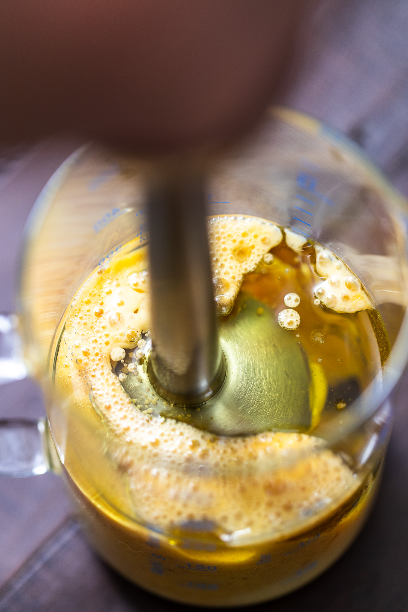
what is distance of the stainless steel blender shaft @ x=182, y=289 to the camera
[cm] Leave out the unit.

24.5

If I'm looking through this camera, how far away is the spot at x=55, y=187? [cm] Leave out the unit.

29.2

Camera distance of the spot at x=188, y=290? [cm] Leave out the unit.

24.6

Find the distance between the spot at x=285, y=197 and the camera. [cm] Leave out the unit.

36.0

